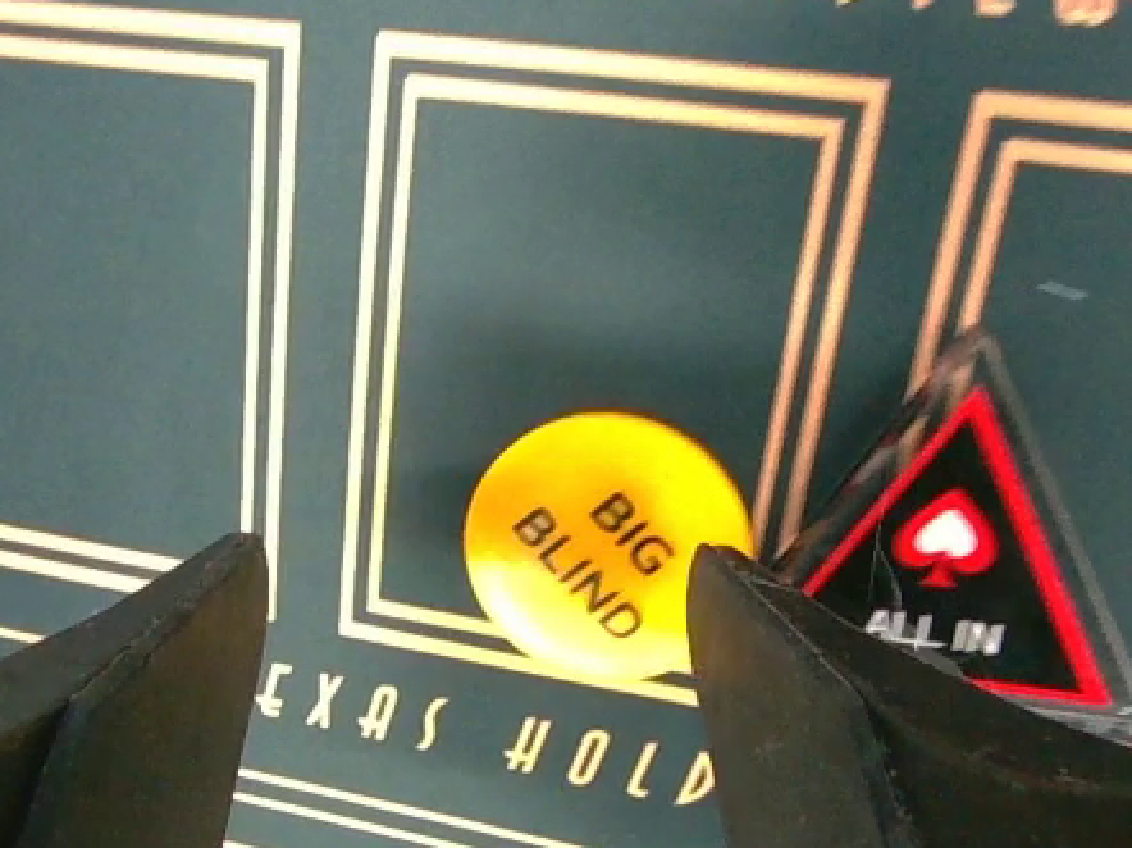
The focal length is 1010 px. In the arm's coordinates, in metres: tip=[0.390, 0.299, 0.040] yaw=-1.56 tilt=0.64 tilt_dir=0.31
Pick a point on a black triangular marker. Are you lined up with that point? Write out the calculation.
Black triangular marker: pixel (964, 554)
Where the gripper would land if lowered vertically: (512, 506)
Offset right in the image ≈ 0.073 m
Offset up in the image ≈ -0.002 m
Image right, in the arm's axes = (cos(yaw), sin(yaw)) = (cos(-1.56), sin(-1.56)) = (0.011, -1.000)
Image up, in the arm's axes = (-sin(yaw), cos(yaw)) = (1.000, 0.011)
Move = offset right × image right + offset up × image up = 0.073 × (0.011, -1.000) + (-0.002) × (1.000, 0.011) = (-0.001, -0.073) m
New position = tip + move = (0.390, 0.299) + (-0.001, -0.073) = (0.389, 0.226) m
Distance to move = √((-0.001)² + (-0.073)²) = 0.073 m
Lined up (within 0.02 m)? 0.073 ≥ 0.02, so no
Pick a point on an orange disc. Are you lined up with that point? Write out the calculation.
Orange disc: pixel (605, 544)
Where the gripper would land if lowered vertically: (512, 506)
Offset right in the image ≈ 0.016 m
Offset up in the image ≈ -0.005 m
Image right, in the arm's axes = (cos(yaw), sin(yaw)) = (cos(-1.56), sin(-1.56)) = (0.011, -1.000)
Image up, in the arm's axes = (-sin(yaw), cos(yaw)) = (1.000, 0.011)
Move = offset right × image right + offset up × image up = 0.016 × (0.011, -1.000) + (-0.005) × (1.000, 0.011) = (-0.005, -0.016) m
New position = tip + move = (0.390, 0.299) + (-0.005, -0.016) = (0.385, 0.283) m
Distance to move = √((-0.005)² + (-0.016)²) = 0.017 m
Lined up (within 0.02 m)? 0.017 < 0.02, so yes
